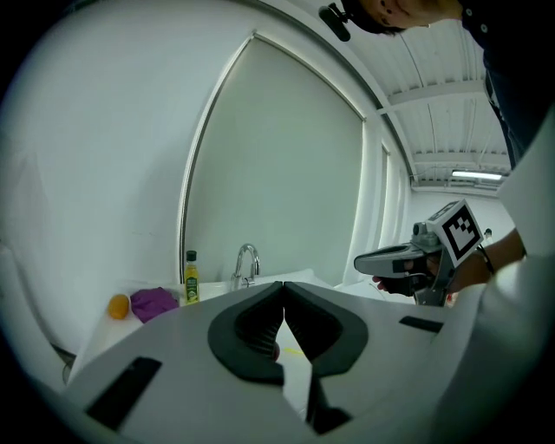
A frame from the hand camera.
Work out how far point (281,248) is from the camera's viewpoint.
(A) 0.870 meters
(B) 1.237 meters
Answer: (A) 0.870 meters
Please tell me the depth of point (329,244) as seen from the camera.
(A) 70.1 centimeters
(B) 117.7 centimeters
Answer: (B) 117.7 centimeters
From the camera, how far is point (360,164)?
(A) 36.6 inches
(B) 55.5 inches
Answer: (B) 55.5 inches
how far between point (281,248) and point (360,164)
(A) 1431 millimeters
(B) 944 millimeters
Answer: (A) 1431 millimeters
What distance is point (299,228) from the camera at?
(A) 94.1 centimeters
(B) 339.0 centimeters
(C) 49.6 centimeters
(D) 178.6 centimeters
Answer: (A) 94.1 centimeters
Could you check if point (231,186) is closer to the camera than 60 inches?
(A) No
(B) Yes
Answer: (B) Yes
